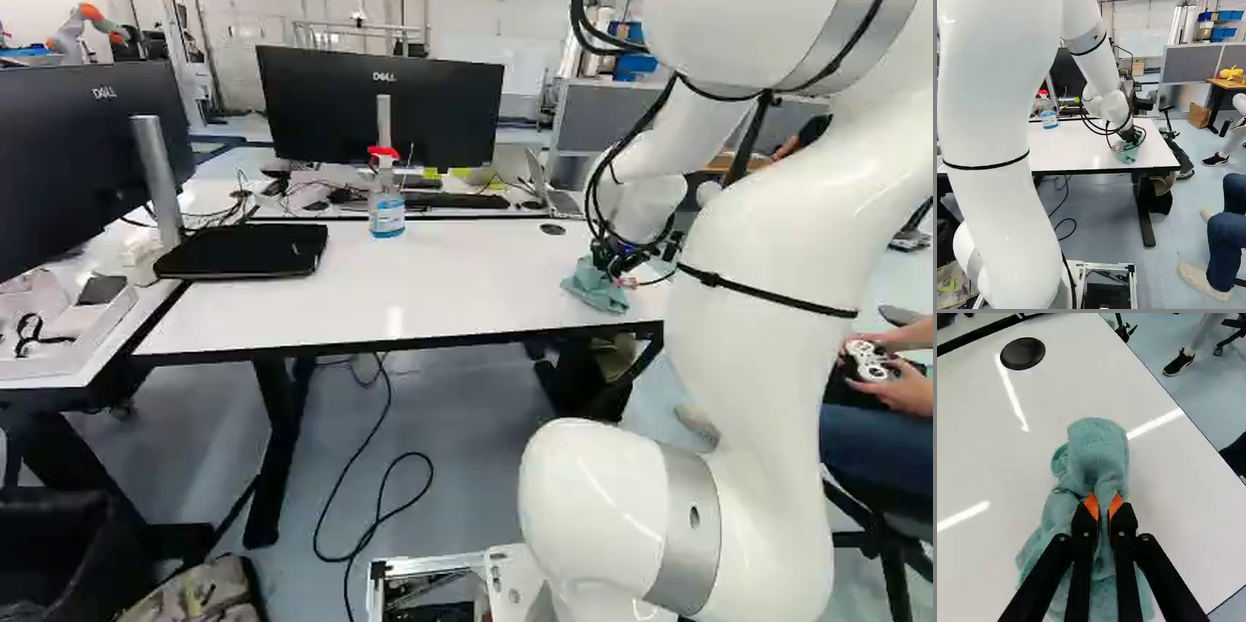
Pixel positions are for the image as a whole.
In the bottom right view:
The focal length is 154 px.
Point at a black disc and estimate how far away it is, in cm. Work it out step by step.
Position in the image: (1022, 353)
Opposite edges: (1000, 353), (1044, 353)
Apparent span = 1044 - 1000 = 44 px
Physical span ≈ 9.0 cm
Distance from the camera = focal length * physical span / apparent span = 154 * 9.0 / 44 = 31.5 cm
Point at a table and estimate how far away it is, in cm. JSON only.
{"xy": [962, 454], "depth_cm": 23.6}
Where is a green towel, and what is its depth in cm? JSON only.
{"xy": [1097, 445], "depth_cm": 15.1}
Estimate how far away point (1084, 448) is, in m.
0.15
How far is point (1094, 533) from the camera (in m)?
0.12
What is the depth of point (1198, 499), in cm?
21.3
